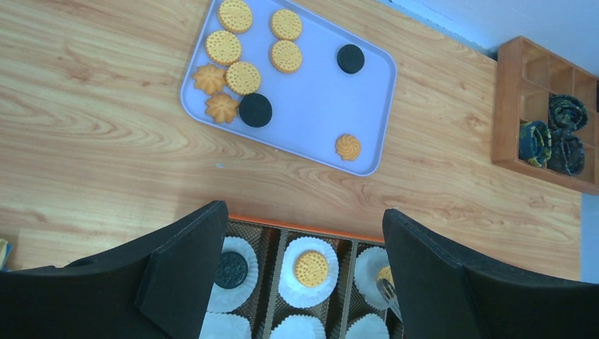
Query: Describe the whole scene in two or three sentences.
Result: A light wooden tabletop holds a lavender-blue tray with round golden cookies, flower-shaped ones and a few dark discs. Below it, a divided container holds pale paper cups, some with a cookie inside, and two dark gripper fingers reach in from the bottom edge. At the upper right, a brown wooden box with compartments holds some dark, crinkled bundles.
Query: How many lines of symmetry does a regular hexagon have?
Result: A regular hexagon has six lines of symmetry.
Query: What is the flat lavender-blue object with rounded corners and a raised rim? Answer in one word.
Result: Tray
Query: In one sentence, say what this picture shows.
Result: A gripper is over a wooden table where cookies are laid out on a tray and in paper cups inside a divided container.
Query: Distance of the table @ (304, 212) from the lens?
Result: 444 millimetres
